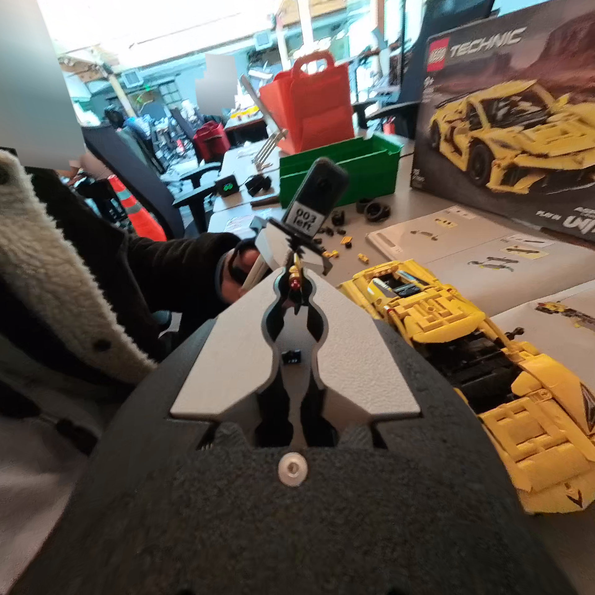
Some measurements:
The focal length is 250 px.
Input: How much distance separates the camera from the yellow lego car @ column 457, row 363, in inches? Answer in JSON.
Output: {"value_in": 8.6}
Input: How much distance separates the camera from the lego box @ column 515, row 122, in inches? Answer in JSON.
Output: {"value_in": 14.7}
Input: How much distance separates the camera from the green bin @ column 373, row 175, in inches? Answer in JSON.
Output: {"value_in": 22.8}
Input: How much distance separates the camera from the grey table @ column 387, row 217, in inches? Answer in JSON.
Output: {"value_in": 21.0}
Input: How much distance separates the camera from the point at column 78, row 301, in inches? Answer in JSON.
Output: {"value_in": 7.7}
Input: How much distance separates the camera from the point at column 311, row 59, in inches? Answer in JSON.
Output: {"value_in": 35.5}
